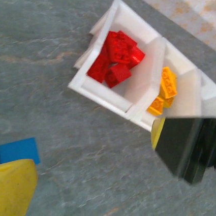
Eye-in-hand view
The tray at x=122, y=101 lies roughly 24 cm from the fingertips.
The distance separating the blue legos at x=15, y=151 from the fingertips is 18 cm.
